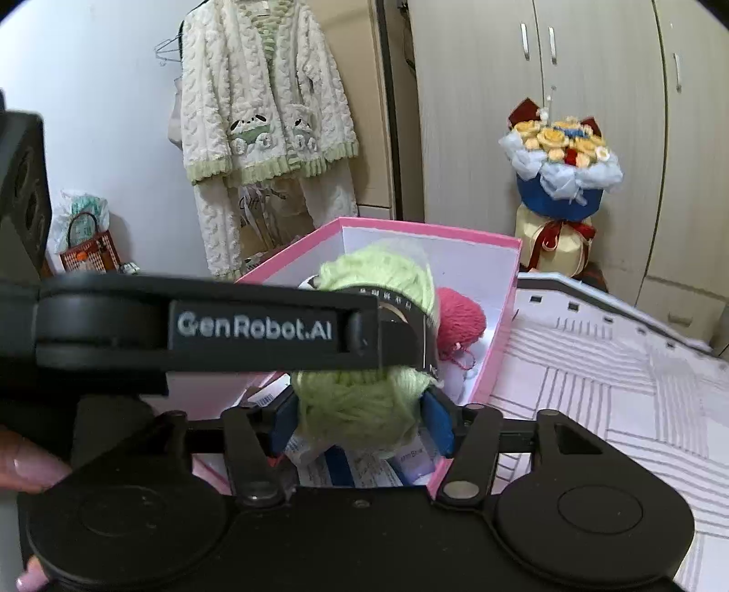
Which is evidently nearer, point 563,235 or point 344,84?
point 563,235

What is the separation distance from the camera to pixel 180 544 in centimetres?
3.8

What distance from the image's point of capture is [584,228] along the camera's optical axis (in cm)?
60.6

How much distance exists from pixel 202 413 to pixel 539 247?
71.0 centimetres

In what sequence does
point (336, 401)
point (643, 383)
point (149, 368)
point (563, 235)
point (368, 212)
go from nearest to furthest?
point (149, 368), point (336, 401), point (643, 383), point (563, 235), point (368, 212)

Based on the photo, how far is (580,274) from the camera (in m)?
0.691

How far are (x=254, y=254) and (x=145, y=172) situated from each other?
24.23 inches

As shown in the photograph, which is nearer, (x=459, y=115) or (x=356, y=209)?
(x=459, y=115)

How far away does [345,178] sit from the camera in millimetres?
1156

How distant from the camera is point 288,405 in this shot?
112 mm

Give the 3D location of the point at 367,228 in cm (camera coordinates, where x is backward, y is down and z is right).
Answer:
(-36.8, -9.6, 0.8)

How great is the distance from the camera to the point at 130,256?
117.3 centimetres

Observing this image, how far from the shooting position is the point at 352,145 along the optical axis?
990 mm

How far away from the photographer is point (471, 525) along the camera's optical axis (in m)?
0.048

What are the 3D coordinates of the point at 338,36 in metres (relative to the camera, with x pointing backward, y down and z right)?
(-0.875, -0.961, -0.077)

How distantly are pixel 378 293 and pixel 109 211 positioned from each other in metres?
1.414

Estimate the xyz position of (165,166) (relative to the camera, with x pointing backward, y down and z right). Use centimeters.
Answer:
(-117.2, -63.5, -83.2)

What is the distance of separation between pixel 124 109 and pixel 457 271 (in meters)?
1.420

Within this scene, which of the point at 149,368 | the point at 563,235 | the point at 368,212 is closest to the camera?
the point at 149,368

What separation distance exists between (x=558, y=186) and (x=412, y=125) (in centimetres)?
70.3

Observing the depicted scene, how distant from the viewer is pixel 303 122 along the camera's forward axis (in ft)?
3.002

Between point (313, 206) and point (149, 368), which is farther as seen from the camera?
point (313, 206)

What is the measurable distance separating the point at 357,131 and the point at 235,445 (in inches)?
47.53
